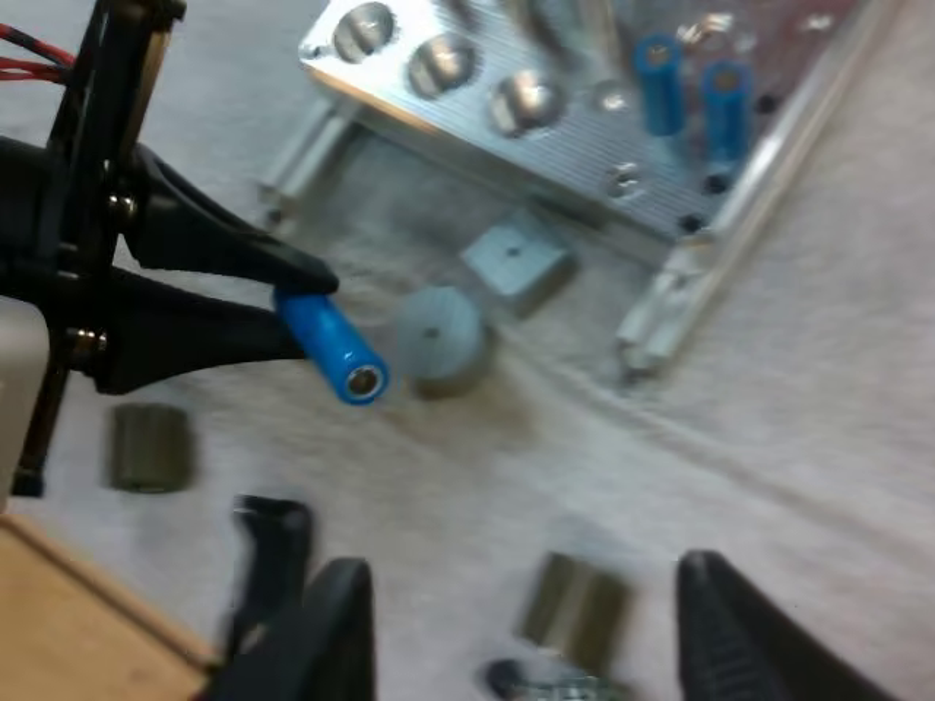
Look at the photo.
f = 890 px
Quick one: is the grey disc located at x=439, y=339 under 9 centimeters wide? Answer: Yes.
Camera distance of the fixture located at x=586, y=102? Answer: 42.1 centimeters.
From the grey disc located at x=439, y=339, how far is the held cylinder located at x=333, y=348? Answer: 14.0 centimeters.
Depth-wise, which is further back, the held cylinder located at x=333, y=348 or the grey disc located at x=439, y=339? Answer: The grey disc.
